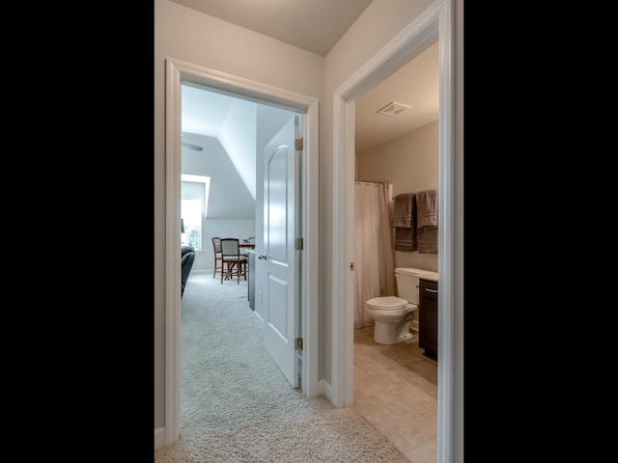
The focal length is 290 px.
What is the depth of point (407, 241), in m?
3.25
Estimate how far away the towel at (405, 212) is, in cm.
317.2
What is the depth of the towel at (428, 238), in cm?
296.7
